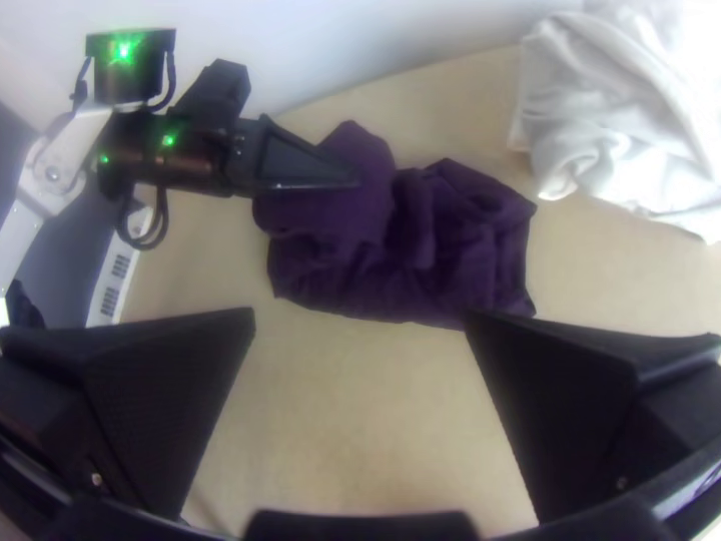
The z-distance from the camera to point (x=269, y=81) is 0.685 meters.
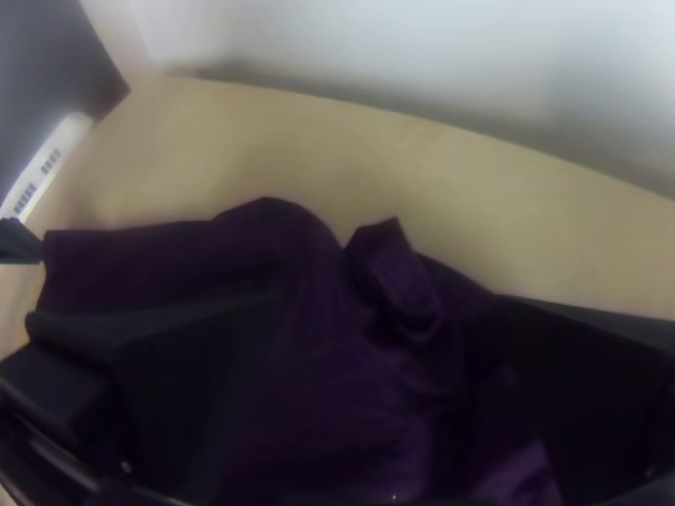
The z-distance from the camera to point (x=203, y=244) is 0.230 meters.
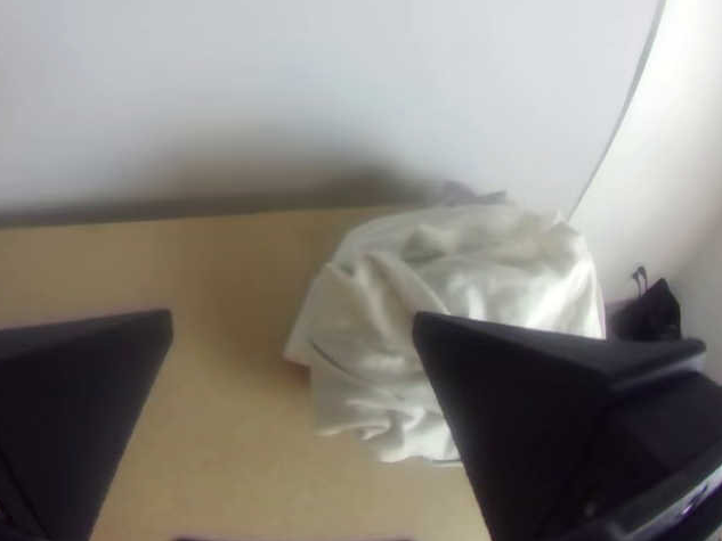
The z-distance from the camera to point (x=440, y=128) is 0.590 meters.
